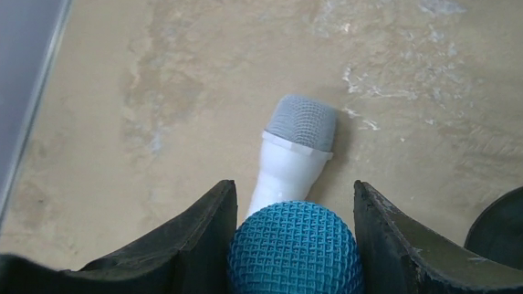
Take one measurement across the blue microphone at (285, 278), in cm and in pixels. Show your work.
Real span ≈ 3.8 cm
Edges: (228, 278), (362, 278)
Span in pixels = 362 - 228 = 134 px
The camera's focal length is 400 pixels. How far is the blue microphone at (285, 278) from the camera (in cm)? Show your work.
Distance from the camera = focal length * real span / span in pixels = 400 * 3.8 / 134 = 11.3 cm
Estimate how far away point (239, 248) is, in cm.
11.5
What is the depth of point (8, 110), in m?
0.439
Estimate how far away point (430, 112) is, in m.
0.266
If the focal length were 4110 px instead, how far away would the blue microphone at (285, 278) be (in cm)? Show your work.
Distance from the camera = focal length * real span / span in pixels = 4110 * 3.8 / 134 = 116.6 cm
